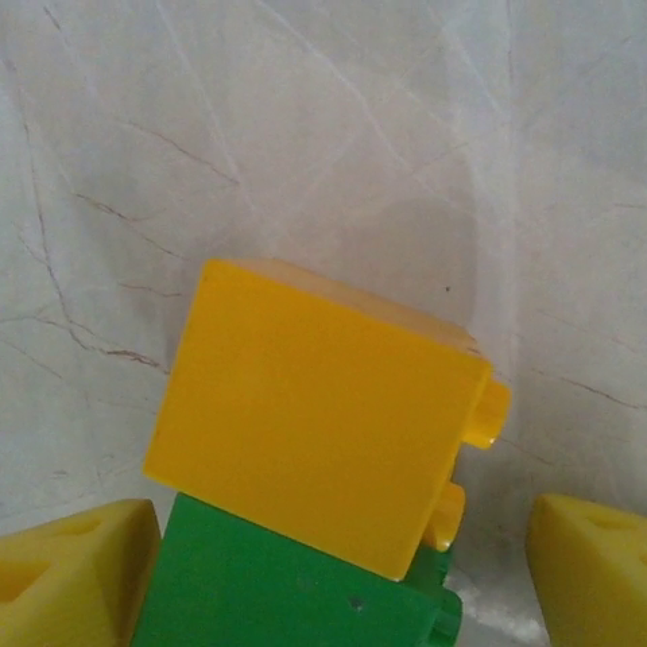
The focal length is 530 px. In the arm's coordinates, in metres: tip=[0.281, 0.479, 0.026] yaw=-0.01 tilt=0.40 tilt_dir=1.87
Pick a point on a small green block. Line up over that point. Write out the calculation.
Small green block: pixel (233, 582)
Going straight down, the gripper lands at: (341, 525)
Offset right in the image ≈ -0.012 m
Offset up in the image ≈ 0.002 m
Image right, in the arm's axes = (cos(yaw), sin(yaw)) = (cos(-0.01), sin(-0.01)) = (1.000, -0.010)
Image up, in the arm's axes = (-sin(yaw), cos(yaw)) = (0.010, 1.000)
Move = offset right × image right + offset up × image up = -0.012 × (1.000, -0.010) + 0.002 × (0.010, 1.000) = (-0.012, 0.002) m
Target = tip + move = (0.281, 0.479) + (-0.012, 0.002) = (0.269, 0.481) m
Length of the move = √((-0.012)² + 0.002²) = 0.012 m
Lined up before the move (within 0.02 m)? 0.012 < 0.02, so yes
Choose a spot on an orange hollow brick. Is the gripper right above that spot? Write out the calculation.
Orange hollow brick: pixel (322, 405)
Going straight down, the gripper lands at: (341, 525)
Offset right in the image ≈ 0.001 m
Offset up in the image ≈ 0.027 m
Image right, in the arm's axes = (cos(yaw), sin(yaw)) = (cos(-0.01), sin(-0.01)) = (1.000, -0.010)
Image up, in the arm's axes = (-sin(yaw), cos(yaw)) = (0.010, 1.000)
Move = offset right × image right + offset up × image up = 0.001 × (1.000, -0.010) + 0.027 × (0.010, 1.000) = (0.001, 0.027) m
Target = tip + move = (0.281, 0.479) + (0.001, 0.027) = (0.282, 0.506) m
Length of the move = √(0.001² + 0.027²) = 0.027 m
Lined up (within 0.02 m)? 0.027 ≥ 0.02, so no
